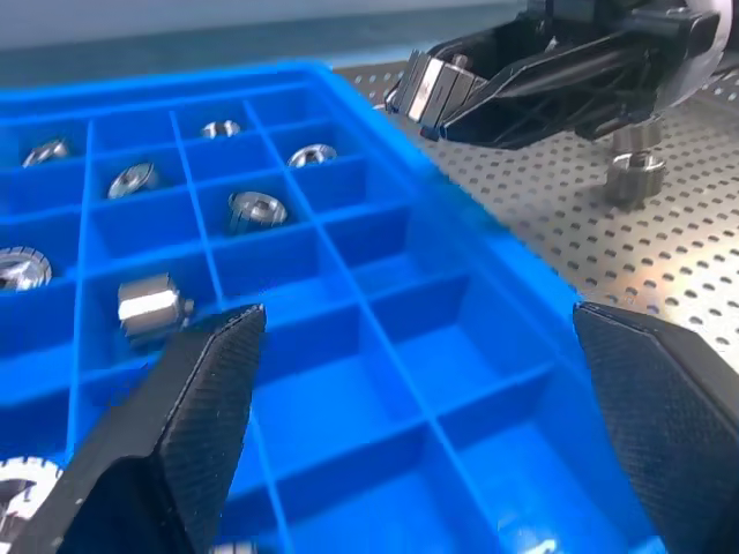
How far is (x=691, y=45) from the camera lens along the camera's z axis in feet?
0.444

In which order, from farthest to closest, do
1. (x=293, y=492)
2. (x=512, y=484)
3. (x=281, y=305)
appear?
(x=281, y=305), (x=512, y=484), (x=293, y=492)

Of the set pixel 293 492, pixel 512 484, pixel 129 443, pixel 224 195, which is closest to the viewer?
pixel 129 443

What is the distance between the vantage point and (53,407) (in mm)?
151

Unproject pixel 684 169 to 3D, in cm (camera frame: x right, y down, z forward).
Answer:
(25.3, -8.8, 35.4)

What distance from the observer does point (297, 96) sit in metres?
0.334

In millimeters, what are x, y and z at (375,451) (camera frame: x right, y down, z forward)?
(2, 54, 139)

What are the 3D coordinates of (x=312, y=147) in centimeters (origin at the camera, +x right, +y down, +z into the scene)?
(-3.6, -8.3, 28.1)

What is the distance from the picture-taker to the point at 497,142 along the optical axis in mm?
144

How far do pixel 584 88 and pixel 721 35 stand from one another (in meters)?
0.048

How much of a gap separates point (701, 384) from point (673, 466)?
1.4 centimetres

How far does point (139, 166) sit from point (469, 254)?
202 mm

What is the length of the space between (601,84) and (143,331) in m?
0.187

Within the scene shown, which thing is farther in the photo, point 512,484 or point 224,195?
point 224,195

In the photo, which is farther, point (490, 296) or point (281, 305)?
point (281, 305)

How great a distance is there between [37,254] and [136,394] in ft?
0.610

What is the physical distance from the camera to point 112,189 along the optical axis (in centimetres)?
25.6

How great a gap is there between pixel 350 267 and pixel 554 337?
4.61 inches

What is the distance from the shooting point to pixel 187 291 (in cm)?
20.6

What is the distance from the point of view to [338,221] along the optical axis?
0.221m

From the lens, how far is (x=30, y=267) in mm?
201

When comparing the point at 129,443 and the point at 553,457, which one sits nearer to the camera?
the point at 129,443

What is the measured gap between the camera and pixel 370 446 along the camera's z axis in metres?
0.136
